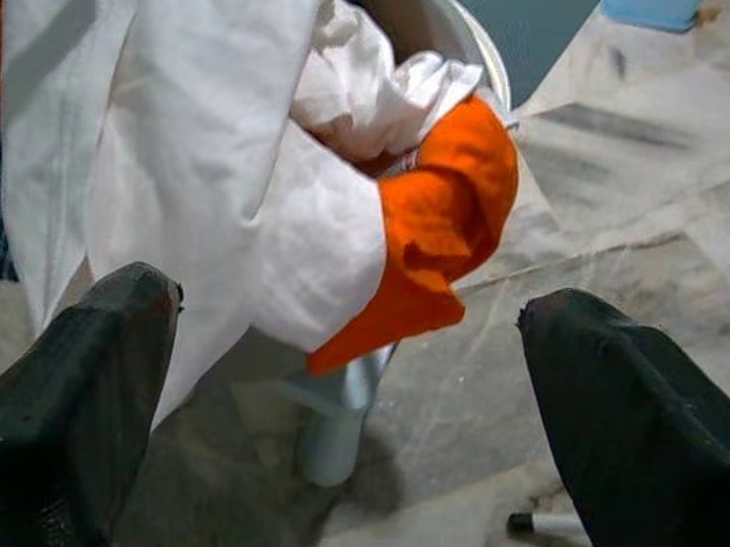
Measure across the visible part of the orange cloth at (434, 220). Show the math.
True size: about 15.2 cm
Endpoints: (385, 344), (482, 103)
Size in pixels = sqrt((482 - 385)^2 + (344 - 103)^2) = 260 px
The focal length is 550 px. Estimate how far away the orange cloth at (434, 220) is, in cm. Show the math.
Distance from the camera = focal length * true size / size in pixels = 550 * 15.2 / 260 = 32.2 cm
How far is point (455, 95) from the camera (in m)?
0.326
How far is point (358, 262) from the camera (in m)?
0.270
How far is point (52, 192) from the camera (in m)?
0.257
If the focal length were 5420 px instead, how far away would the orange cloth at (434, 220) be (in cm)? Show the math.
Distance from the camera = focal length * true size / size in pixels = 5420 * 15.2 / 260 = 316.9 cm
